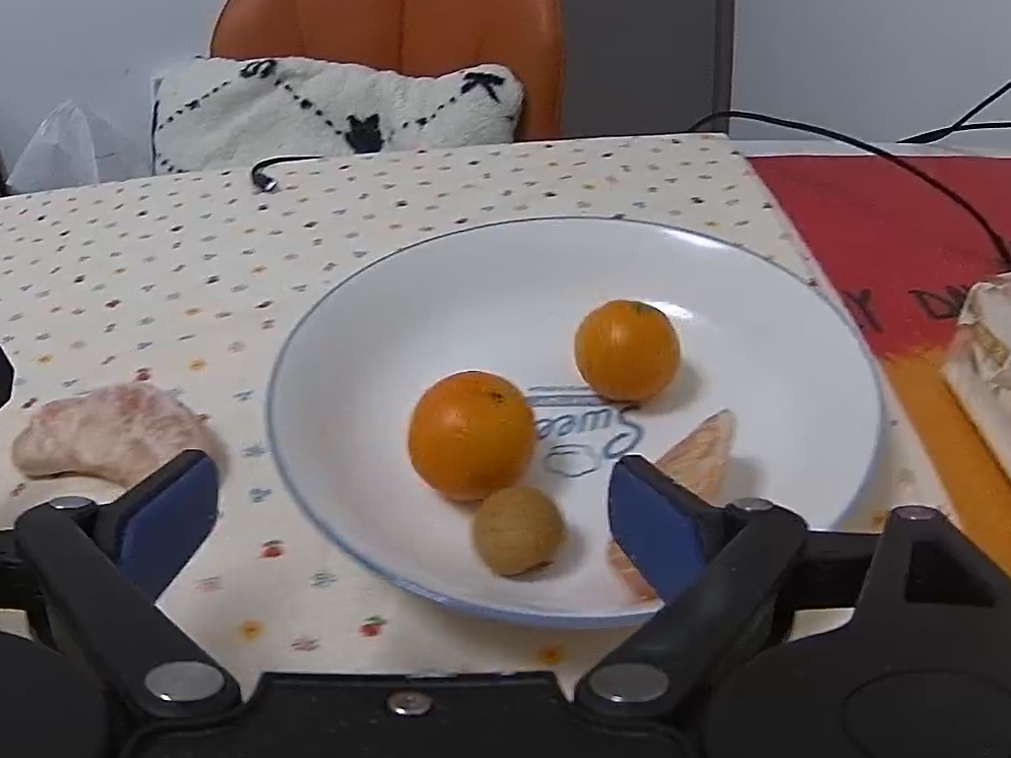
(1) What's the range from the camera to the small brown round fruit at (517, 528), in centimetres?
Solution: 20.6 centimetres
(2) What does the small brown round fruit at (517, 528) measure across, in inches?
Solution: 1.1 inches
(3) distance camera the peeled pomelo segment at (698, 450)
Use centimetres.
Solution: 20.7 centimetres
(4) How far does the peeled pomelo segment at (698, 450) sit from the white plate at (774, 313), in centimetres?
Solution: 9.3 centimetres
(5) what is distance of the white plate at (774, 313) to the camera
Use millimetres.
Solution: 270 millimetres
